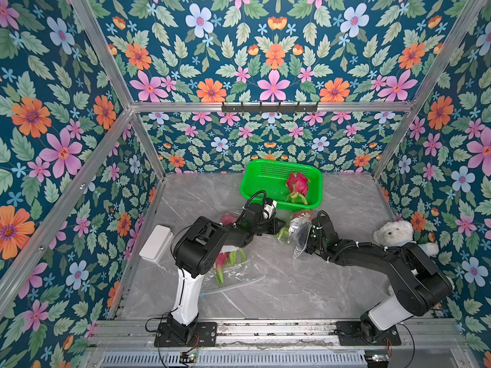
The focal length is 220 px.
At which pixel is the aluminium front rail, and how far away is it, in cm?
(115, 343), 74.2 cm
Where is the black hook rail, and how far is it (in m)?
(278, 109), 0.932 m
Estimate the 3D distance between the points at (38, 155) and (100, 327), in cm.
59.2
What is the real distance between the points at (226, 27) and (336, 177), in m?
0.849
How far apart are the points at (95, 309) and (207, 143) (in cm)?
79.7
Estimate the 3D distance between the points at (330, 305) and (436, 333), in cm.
35.6
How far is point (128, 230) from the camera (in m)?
0.975
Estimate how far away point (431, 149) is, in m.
0.878
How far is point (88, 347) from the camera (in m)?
0.735
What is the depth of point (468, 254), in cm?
73.4
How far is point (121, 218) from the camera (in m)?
0.925
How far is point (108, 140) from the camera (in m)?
0.797
